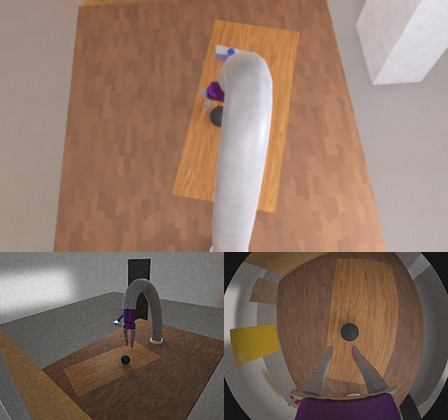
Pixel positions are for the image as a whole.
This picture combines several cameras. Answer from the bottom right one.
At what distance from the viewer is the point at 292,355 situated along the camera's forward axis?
0.35m

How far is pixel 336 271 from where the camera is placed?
0.750 feet

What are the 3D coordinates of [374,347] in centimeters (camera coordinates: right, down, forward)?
(13.6, 4.1, 23.9)

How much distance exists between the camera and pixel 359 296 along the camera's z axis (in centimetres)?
22.7

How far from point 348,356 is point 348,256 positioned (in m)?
0.46

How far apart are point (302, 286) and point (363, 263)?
0.994 feet

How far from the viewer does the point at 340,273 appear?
22.6cm

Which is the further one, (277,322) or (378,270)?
(277,322)

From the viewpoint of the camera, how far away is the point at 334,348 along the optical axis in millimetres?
277

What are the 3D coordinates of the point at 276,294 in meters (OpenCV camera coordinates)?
(-1.746, -1.203, 1.426)

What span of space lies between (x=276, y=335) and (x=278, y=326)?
6.341 feet

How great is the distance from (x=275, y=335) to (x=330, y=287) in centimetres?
222.0

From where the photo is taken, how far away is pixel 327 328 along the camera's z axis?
27.4 centimetres

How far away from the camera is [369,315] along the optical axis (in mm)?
229

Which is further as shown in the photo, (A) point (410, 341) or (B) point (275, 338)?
(B) point (275, 338)

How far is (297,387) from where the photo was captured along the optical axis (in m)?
0.40

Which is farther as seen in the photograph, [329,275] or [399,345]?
[329,275]

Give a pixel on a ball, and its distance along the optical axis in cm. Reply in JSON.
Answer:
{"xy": [349, 332], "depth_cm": 19.8}
